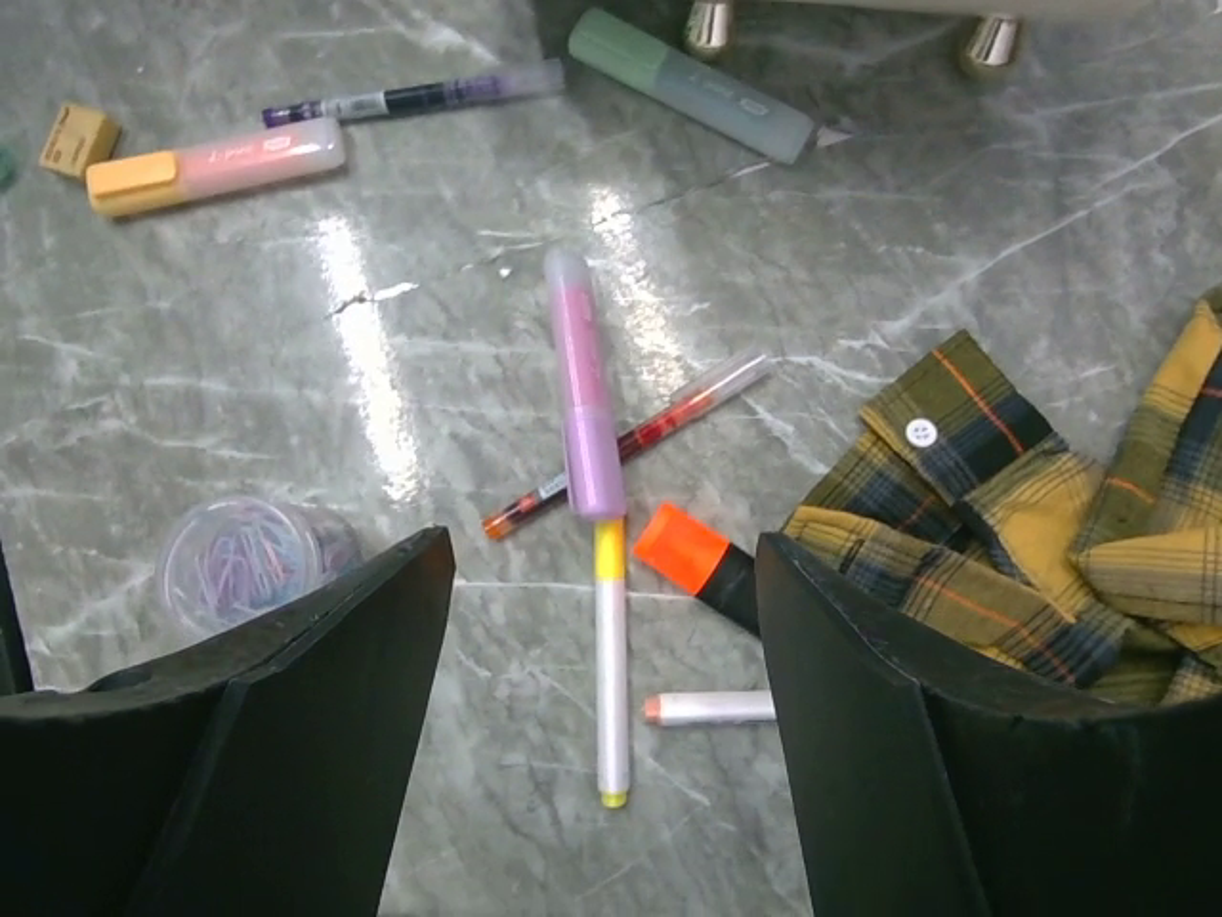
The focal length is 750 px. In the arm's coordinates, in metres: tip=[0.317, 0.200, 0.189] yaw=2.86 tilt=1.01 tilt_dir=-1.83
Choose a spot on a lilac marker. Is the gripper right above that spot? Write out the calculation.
Lilac marker: at (592, 453)
Spot straight below the gripper: (627, 554)
Gap right in the image ≈ -0.013 m
Gap up in the image ≈ 0.039 m
Image right, in the arm's axes = (cos(yaw), sin(yaw)) = (cos(2.86), sin(2.86)) = (-0.961, 0.278)
Image up, in the arm's axes = (-sin(yaw), cos(yaw)) = (-0.278, -0.961)
Move = gap right · image right + gap up · image up = -0.013 · (-0.961, 0.278) + 0.039 · (-0.278, -0.961) = (0.002, -0.041) m
New position = tip + move = (0.317, 0.200) + (0.002, -0.041) = (0.319, 0.159) m
Distance to move = √(0.002² + (-0.041)²) = 0.041 m
Lined up (within 0.02 m)? 0.041 ≥ 0.02, so no
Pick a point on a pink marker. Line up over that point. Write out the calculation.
Pink marker: at (172, 176)
Spot straight below the gripper: (627, 554)
Gap right in the image ≈ -0.205 m
Gap up in the image ≈ 0.166 m
Image right, in the arm's axes = (cos(yaw), sin(yaw)) = (cos(2.86), sin(2.86)) = (-0.961, 0.278)
Image up, in the arm's axes = (-sin(yaw), cos(yaw)) = (-0.278, -0.961)
Move = gap right · image right + gap up · image up = -0.205 · (-0.961, 0.278) + 0.166 · (-0.278, -0.961) = (0.151, -0.217) m
New position = tip + move = (0.317, 0.200) + (0.151, -0.217) = (0.468, -0.017) m
Distance to move = √(0.151² + (-0.217)²) = 0.264 m
Lined up before moving (within 0.02 m)? 0.264 ≥ 0.02, so no
